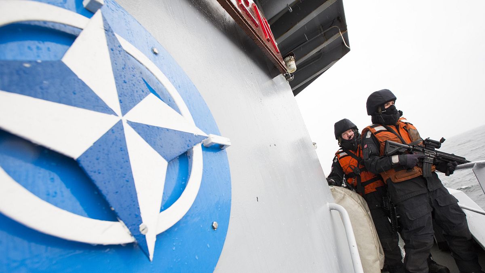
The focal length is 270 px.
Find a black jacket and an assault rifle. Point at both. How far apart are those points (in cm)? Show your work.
Black jacket: at (387, 164), depth ≈ 235.7 cm
Assault rifle: at (427, 152), depth ≈ 244.1 cm
Gap in the image plane ≈ 41.2 cm
Depth gap = 244.1 - 235.7 = 8.4 cm
Straight-line distance = √(gap in the image plane² + depth gap²) = √(41.2² + 8.4²) = 42.0 cm
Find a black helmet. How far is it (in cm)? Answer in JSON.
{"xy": [378, 100], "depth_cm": 257.2}
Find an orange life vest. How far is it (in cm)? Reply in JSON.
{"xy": [391, 136], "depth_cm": 252.7}
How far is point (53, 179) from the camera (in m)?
0.733
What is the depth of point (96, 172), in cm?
75.9
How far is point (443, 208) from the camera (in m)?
2.298
